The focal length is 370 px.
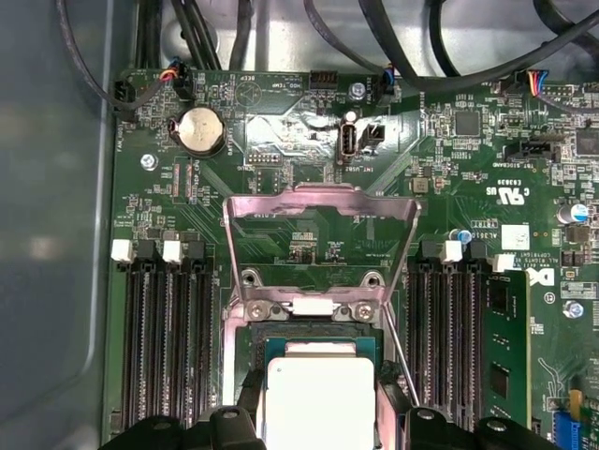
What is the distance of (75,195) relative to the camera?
14.2 cm

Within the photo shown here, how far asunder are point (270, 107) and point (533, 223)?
13.3cm

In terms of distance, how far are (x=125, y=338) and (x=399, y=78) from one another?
172 mm

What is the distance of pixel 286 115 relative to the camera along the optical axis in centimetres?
17.2

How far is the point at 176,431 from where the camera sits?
0.10 metres

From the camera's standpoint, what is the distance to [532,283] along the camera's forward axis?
170mm

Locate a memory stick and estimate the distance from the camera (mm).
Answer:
(505, 338), 147 mm

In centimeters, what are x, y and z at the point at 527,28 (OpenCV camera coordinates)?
(11.9, -10.4, 19.0)

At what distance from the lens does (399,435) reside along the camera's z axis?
0.11 meters

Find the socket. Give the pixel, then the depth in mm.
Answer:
[318,336], 156 mm

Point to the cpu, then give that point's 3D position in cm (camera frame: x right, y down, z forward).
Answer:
(318, 398), at (0.8, 6.6, 14.6)

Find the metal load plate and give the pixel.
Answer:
(323, 201)

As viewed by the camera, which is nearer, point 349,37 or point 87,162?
point 87,162

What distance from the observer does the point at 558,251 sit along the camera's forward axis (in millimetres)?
171

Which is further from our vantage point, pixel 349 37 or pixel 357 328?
pixel 349 37

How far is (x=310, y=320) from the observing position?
16.0cm

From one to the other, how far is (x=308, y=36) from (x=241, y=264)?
120 millimetres

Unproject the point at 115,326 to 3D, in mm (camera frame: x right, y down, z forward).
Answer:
(-80, 42, 162)

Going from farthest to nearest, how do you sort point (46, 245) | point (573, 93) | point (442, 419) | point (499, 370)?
point (573, 93), point (499, 370), point (46, 245), point (442, 419)

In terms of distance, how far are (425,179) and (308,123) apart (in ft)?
0.20

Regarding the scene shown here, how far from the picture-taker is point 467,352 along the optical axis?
163 mm
